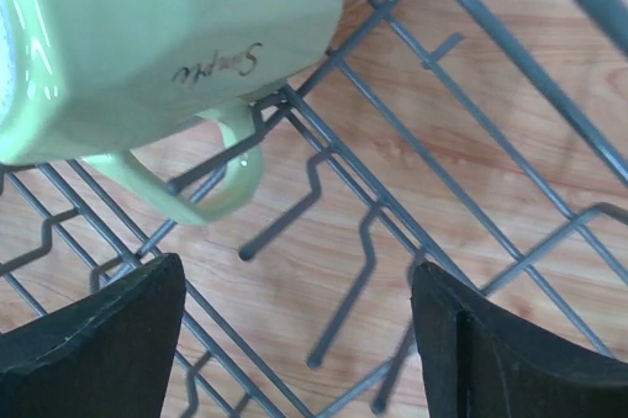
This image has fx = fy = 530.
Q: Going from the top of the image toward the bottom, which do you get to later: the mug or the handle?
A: The handle
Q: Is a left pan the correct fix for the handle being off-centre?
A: Yes
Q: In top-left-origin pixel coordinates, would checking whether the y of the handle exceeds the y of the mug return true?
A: Yes
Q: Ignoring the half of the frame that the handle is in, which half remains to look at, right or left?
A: Right
